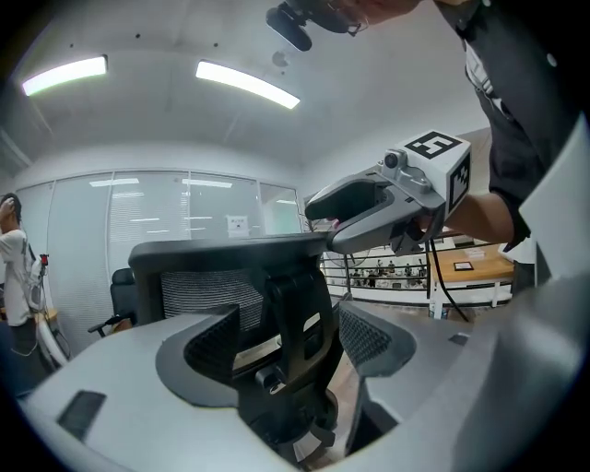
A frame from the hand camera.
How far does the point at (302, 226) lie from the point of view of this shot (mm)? Close to 2809mm.
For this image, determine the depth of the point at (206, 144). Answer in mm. That's 1683mm.
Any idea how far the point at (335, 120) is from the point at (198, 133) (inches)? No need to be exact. It comes to 94in.
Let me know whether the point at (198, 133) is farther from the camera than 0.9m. yes
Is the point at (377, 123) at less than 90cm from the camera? no
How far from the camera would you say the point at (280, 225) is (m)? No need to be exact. It's roughly 2.51m from the lens.
